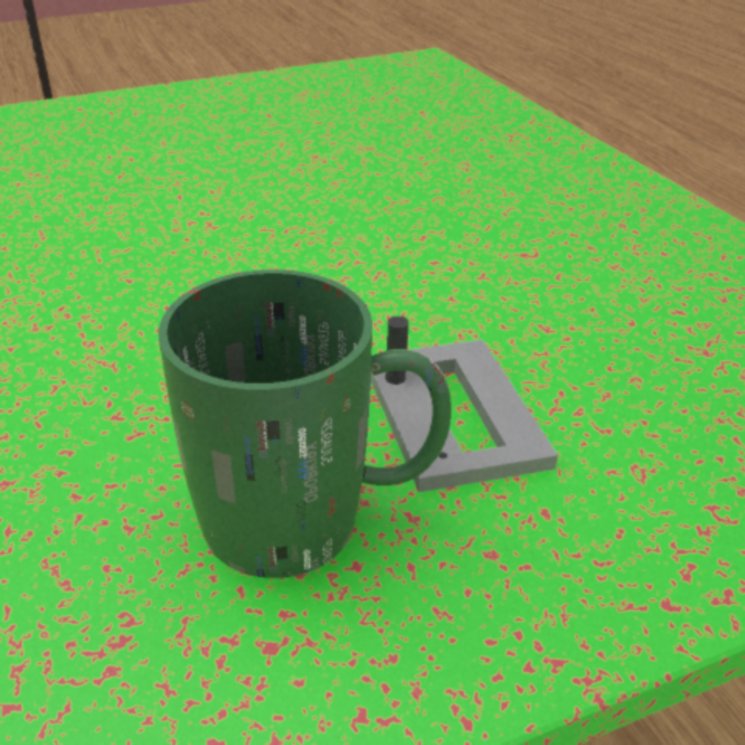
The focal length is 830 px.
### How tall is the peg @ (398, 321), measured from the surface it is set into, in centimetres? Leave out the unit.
4.5

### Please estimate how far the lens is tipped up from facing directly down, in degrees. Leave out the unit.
53

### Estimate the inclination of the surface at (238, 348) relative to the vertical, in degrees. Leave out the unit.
1

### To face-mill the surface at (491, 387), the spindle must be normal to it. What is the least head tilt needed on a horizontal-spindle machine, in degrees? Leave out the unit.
90

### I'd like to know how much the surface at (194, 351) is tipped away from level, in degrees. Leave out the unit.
89

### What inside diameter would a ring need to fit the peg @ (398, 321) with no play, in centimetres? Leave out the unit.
1.4

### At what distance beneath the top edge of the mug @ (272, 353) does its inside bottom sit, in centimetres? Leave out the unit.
12.7

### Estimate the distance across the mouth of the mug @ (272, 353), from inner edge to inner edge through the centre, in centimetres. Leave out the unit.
9.1

